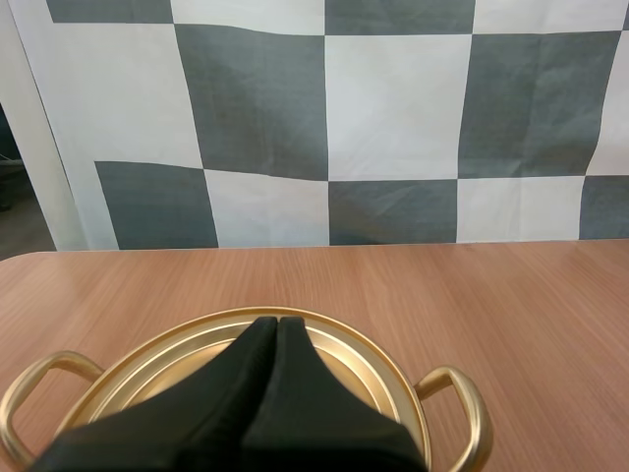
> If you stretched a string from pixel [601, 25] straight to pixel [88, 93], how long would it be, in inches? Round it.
22 inches
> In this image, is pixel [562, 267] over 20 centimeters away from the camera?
Yes
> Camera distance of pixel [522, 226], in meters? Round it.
0.47 meters
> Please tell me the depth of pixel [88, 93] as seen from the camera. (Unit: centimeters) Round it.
44 centimeters
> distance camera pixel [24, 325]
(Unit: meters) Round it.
0.34 meters
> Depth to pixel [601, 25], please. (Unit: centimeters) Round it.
40 centimeters
